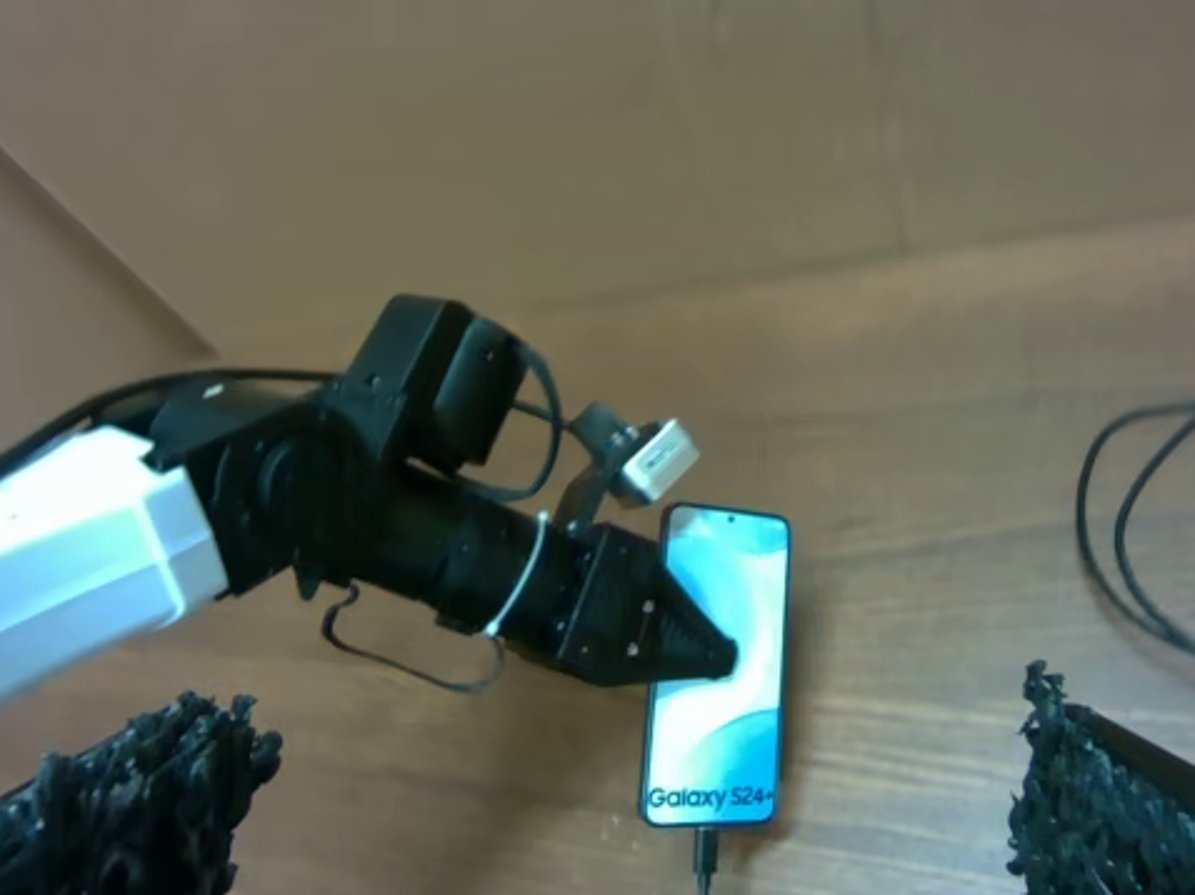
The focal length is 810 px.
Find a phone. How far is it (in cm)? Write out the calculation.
Location: (711, 763)
Endpoints: (707, 824), (729, 508)
Apparent size = √((729 - 707)² + (824 - 508)²) = 317 px
Actual size ≈ 16.2 cm
Distance from the camera = focal length · actual size / apparent size = 810 · 16.2 / 317 = 41.4 cm
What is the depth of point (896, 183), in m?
0.625
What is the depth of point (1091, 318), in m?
0.569
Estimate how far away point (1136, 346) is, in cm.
54.2
